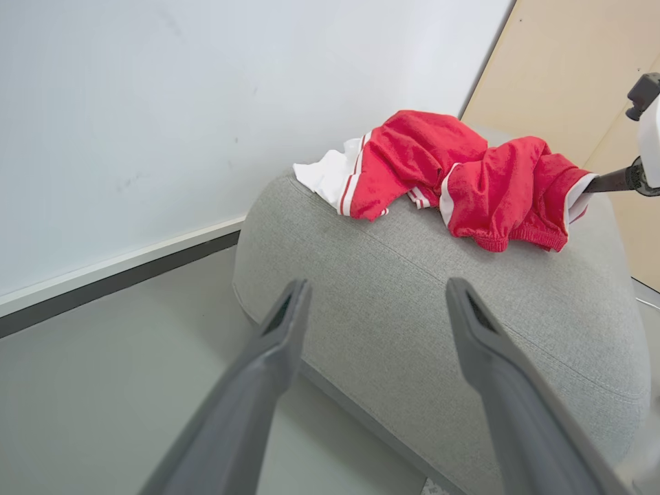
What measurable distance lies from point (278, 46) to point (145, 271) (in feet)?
1.57

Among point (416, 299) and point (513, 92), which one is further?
point (513, 92)

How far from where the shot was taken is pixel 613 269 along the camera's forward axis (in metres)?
0.43

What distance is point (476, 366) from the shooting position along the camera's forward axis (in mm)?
75

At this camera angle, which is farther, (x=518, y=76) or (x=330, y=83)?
(x=518, y=76)

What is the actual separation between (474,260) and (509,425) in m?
0.34

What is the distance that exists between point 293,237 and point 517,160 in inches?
11.27

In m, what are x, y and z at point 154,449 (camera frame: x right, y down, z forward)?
(-0.230, 0.266, 0.446)

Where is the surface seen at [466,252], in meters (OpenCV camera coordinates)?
(0.161, 0.006, 0.379)

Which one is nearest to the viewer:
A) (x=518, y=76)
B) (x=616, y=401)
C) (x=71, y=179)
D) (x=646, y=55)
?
(x=616, y=401)

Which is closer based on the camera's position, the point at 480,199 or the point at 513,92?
the point at 480,199

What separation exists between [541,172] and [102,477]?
647mm

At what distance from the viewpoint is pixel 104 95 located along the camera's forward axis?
0.46 metres

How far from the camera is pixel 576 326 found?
326 millimetres

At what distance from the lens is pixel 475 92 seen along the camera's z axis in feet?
4.75

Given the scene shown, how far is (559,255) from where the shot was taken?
0.41m

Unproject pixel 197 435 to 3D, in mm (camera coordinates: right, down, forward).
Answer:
(-24, 35, 62)

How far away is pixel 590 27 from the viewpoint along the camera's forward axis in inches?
44.00

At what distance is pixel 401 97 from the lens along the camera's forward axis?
3.463 ft

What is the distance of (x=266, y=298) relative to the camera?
480mm

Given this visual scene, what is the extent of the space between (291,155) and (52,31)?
0.48 m

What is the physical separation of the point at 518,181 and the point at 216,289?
580 millimetres

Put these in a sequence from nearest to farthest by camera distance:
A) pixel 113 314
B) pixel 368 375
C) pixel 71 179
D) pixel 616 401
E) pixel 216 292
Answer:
pixel 616 401, pixel 368 375, pixel 71 179, pixel 113 314, pixel 216 292
